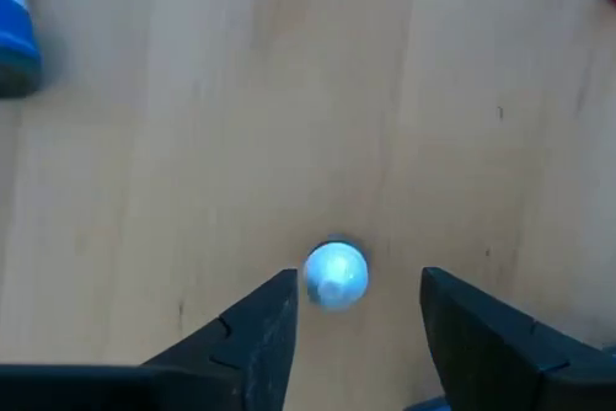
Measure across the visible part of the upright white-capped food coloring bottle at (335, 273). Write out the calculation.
Physical size ≈ 1.8 cm
Edges: (335, 241), (335, 309)
Size in the image = 309 − 241 = 68 px
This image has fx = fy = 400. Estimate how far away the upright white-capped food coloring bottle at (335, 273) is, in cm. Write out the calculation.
Depth = focal length × physical size / size in the image = 400 × 1.8 / 68 = 10.6 cm
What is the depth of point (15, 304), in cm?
15.3
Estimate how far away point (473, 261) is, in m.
0.134
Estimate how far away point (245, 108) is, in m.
0.141
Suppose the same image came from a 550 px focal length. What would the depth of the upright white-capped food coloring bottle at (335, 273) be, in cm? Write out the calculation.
Depth = focal length × physical size / size in the image = 550 × 1.8 / 68 = 14.6 cm
